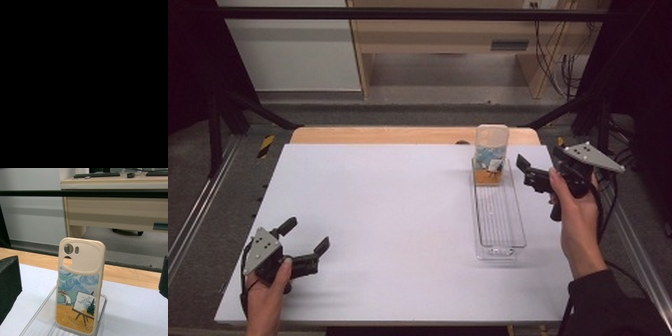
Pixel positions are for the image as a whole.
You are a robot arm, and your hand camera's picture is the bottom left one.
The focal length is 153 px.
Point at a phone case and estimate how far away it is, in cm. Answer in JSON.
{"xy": [80, 287], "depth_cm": 26.0}
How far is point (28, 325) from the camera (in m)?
0.278
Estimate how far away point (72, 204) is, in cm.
144.5
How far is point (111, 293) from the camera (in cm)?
35.5
